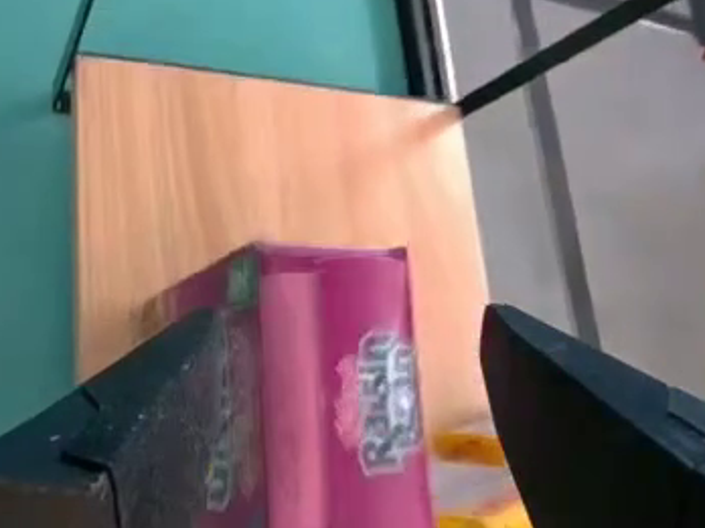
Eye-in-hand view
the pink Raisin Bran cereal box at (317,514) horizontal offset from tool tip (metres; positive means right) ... -0.01
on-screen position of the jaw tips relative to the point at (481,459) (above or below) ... above
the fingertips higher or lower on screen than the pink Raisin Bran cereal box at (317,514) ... higher
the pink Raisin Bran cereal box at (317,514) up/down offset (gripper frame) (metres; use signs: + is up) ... -0.04
